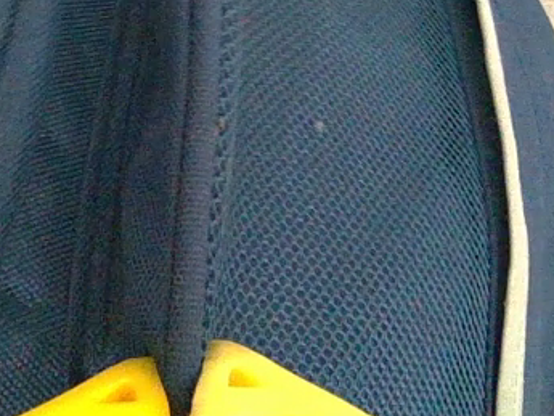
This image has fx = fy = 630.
### How much distance separates the camera from point x=484, y=252?
15.5 cm

### Could you check which is nearer to the camera, point x=501, y=203 or point x=338, y=100?
point x=338, y=100

### need distance point x=346, y=76 to point x=484, y=252
5.2 cm

### Please report the distance between the lens and point x=346, y=76.
14.2 cm

